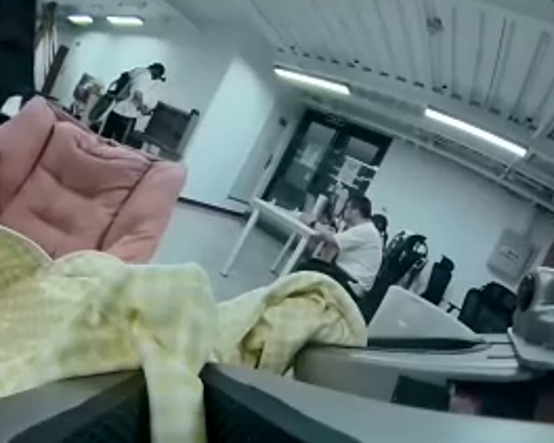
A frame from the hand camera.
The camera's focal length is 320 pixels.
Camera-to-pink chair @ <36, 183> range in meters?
The camera is separated from the pink chair @ <36, 183> by 0.80 metres.

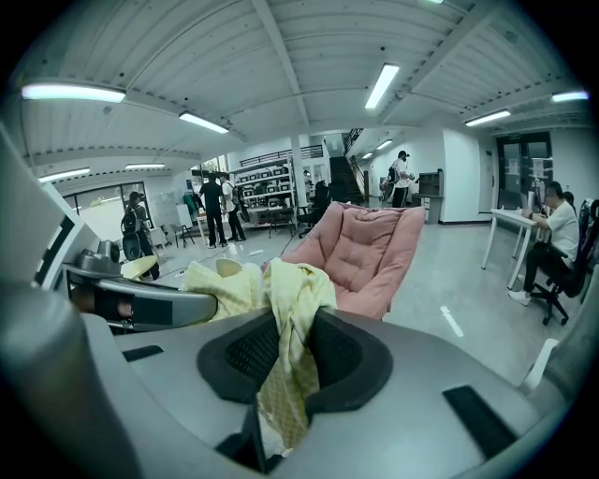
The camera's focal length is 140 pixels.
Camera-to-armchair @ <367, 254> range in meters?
The camera is separated from the armchair @ <367, 254> by 0.74 metres.

